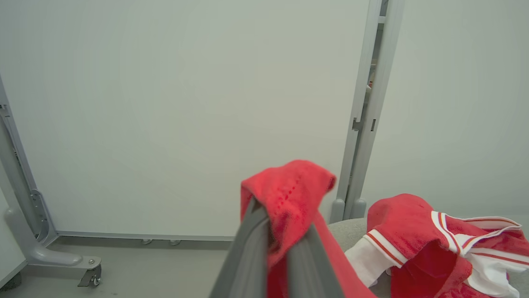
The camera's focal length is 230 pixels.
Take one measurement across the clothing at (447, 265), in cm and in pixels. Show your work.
Real size: about 20.5 cm
Opposite edges: (356, 243), (507, 280)
Apparent size = sqrt((507 - 356)^2 + (280 - 243)^2) = 155 px
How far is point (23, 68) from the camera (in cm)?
58.3
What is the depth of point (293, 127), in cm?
67.4
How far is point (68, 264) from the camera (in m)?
0.663
